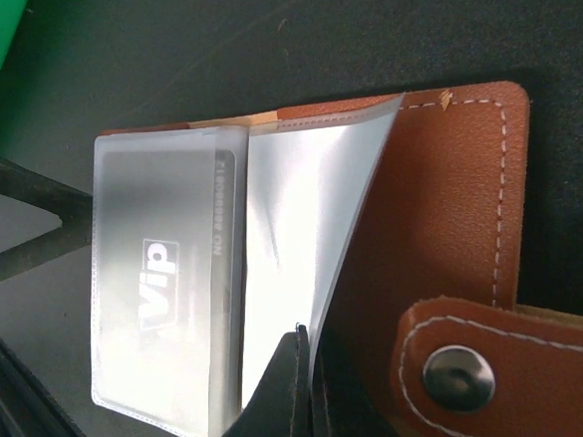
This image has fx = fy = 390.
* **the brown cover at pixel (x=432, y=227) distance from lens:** 0.077 metres.
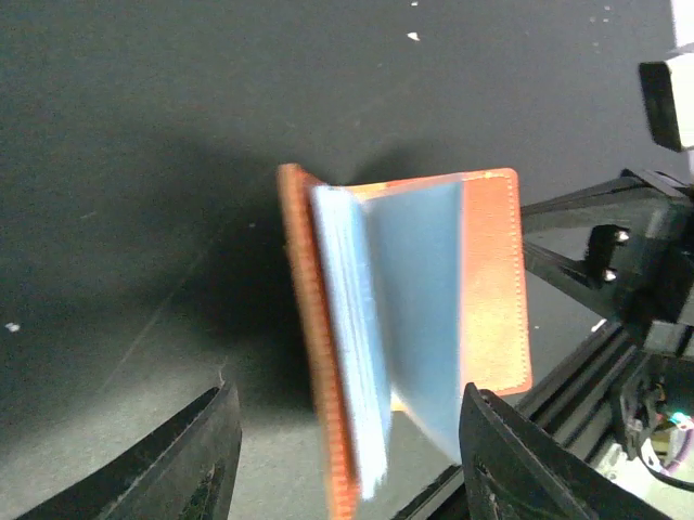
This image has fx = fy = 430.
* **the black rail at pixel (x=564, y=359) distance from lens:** 0.312 metres.
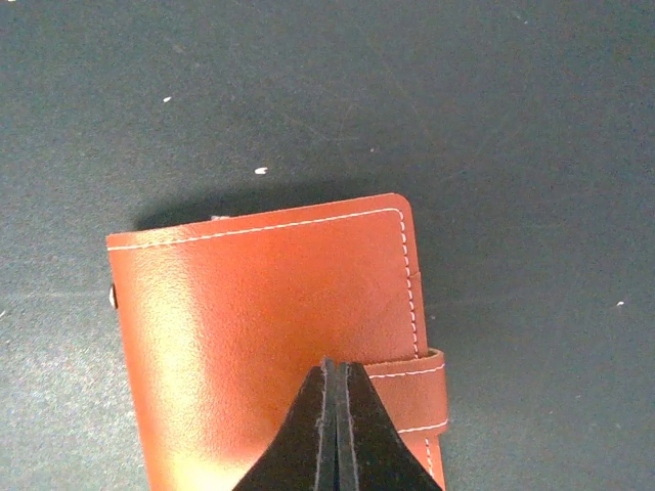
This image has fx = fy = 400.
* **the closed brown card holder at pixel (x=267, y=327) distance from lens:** 0.096 metres.
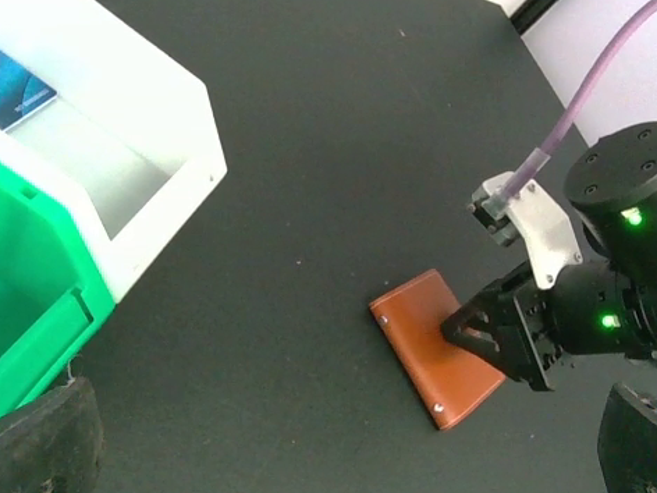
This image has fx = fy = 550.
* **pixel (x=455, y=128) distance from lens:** 0.604 metres.
